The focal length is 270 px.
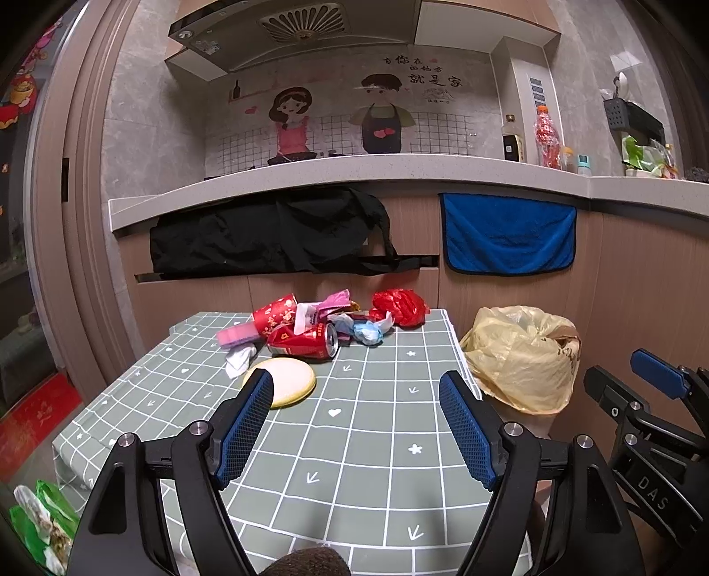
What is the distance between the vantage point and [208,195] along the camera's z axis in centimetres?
52.8

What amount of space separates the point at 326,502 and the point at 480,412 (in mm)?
189

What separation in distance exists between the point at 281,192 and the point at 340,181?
133mm

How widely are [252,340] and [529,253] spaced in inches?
23.33

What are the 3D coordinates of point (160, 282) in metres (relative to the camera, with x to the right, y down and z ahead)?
(-0.565, -0.049, 0.644)

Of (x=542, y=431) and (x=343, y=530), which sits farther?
(x=542, y=431)

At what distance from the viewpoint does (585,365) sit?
0.50 meters

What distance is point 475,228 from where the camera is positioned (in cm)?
51.1

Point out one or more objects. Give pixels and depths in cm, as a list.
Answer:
- crushed red can [306, 341]: 40.3 cm
- pink sponge [236, 335]: 40.4 cm
- red paper cup [274, 316]: 45.5 cm
- small table [355, 443]: 26.0 cm
- red plastic bag [401, 306]: 49.9 cm

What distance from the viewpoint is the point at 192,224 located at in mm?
570

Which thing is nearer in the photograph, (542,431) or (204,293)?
(542,431)

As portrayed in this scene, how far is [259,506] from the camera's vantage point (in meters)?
0.18

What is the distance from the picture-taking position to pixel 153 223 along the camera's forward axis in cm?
59.0

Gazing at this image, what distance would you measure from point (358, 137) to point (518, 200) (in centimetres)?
74.6

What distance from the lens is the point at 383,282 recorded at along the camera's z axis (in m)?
0.58

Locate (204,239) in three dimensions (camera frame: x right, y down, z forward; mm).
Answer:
(-362, -143, 574)

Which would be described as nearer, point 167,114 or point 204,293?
point 204,293

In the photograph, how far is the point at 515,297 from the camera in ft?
1.83
